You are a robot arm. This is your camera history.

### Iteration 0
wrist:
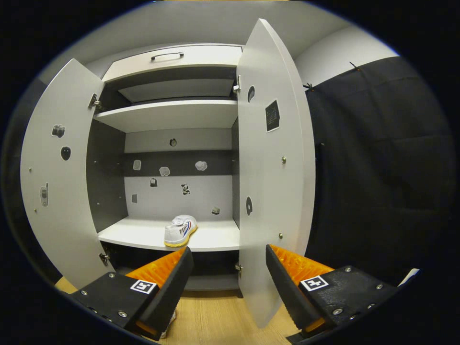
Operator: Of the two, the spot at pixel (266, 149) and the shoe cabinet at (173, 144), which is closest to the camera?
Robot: spot at pixel (266, 149)
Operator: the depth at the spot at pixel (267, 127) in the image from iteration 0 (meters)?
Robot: 0.197

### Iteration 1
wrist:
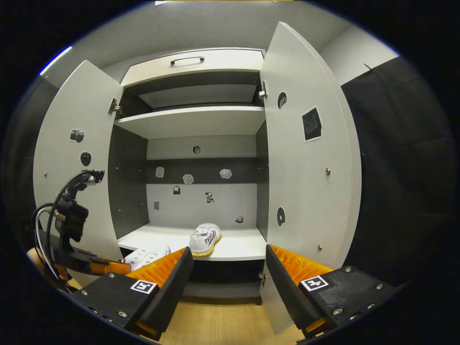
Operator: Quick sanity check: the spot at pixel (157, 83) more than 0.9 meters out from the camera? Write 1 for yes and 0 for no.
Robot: 0
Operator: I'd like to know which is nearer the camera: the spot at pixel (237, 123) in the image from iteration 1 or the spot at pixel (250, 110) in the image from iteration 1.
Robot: spot at pixel (250, 110) in the image from iteration 1

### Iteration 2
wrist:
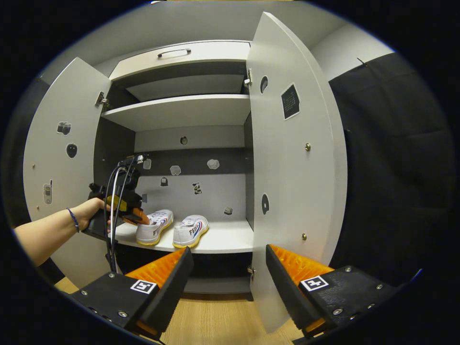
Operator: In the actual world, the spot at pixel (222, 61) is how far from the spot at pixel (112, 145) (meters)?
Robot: 0.468

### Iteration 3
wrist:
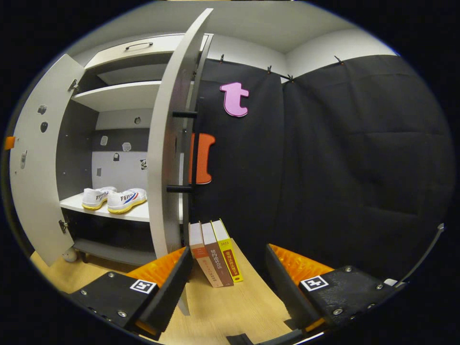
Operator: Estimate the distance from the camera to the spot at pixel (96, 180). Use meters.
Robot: 0.514
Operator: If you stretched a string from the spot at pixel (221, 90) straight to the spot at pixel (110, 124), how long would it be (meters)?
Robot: 0.608

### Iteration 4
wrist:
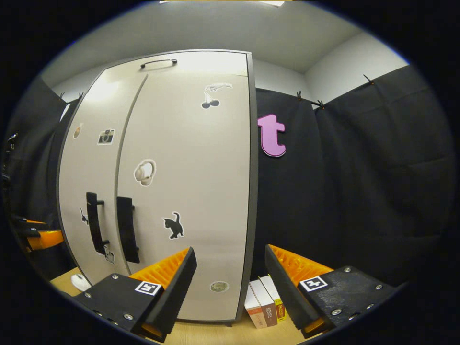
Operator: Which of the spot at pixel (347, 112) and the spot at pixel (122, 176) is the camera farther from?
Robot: spot at pixel (347, 112)
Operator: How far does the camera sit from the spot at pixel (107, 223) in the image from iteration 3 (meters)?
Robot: 0.559
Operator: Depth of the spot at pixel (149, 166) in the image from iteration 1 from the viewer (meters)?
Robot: 0.660

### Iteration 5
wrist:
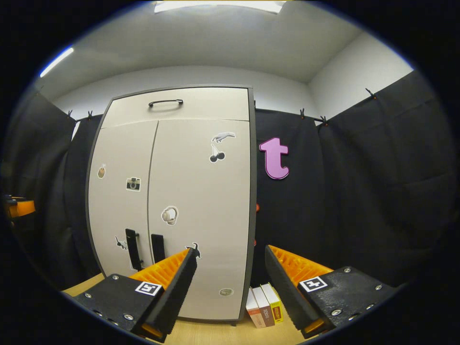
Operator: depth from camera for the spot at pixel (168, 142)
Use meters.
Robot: 0.369
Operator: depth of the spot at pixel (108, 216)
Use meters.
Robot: 0.307
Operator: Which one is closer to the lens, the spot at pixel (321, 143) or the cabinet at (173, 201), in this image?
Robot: cabinet at (173, 201)
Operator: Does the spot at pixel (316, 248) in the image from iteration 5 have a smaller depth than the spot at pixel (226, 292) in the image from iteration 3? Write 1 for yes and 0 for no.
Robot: 0
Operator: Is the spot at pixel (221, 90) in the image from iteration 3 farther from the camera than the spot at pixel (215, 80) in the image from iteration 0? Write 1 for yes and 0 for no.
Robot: 1
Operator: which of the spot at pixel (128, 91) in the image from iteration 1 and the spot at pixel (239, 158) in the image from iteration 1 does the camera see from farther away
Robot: spot at pixel (239, 158) in the image from iteration 1
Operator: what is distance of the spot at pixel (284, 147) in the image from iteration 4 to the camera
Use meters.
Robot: 0.746
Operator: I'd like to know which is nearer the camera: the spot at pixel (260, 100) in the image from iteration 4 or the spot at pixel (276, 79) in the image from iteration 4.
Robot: spot at pixel (260, 100) in the image from iteration 4
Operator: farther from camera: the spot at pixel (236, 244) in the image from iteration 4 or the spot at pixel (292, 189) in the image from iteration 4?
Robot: spot at pixel (292, 189) in the image from iteration 4
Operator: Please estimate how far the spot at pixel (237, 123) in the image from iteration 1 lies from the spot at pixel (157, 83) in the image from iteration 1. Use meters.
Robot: 0.357
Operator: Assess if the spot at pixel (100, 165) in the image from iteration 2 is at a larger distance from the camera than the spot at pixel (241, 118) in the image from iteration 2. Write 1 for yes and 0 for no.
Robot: 0
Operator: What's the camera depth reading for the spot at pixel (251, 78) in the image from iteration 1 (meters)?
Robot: 0.454
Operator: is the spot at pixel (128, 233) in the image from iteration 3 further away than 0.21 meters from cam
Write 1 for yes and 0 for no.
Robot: 1
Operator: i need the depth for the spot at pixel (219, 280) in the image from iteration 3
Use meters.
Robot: 0.402
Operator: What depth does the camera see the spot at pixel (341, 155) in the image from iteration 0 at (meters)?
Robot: 0.708
